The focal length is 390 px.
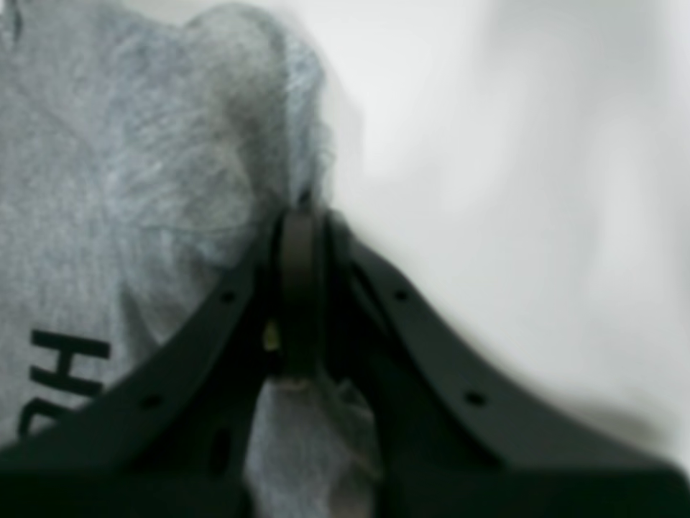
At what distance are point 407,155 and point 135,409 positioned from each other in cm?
9.1

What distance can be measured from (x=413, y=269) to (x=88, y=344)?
106 millimetres

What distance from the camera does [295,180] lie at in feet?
0.376

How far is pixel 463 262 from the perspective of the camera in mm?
105

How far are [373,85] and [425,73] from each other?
0.049 ft

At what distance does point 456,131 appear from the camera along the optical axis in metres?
0.111

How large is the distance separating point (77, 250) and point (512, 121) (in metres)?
0.139

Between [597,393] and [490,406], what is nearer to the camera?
[490,406]

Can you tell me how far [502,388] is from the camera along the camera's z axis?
6.2 centimetres

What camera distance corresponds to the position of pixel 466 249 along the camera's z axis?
0.347 ft

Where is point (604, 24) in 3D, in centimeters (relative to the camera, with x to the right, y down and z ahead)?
(6.6, -6.0, 10.6)

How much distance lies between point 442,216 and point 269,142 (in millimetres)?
55

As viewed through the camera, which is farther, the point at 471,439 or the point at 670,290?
the point at 670,290

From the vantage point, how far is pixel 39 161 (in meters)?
0.132

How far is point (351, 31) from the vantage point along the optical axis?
12.2 centimetres

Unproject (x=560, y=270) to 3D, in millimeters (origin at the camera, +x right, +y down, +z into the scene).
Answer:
(52, 3, 100)

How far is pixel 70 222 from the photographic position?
12.7 centimetres

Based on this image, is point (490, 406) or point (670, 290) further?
point (670, 290)

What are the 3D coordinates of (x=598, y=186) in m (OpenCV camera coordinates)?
(0.062, -0.018, 0.101)

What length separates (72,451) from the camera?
4.6 cm

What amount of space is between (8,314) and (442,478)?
0.157 m
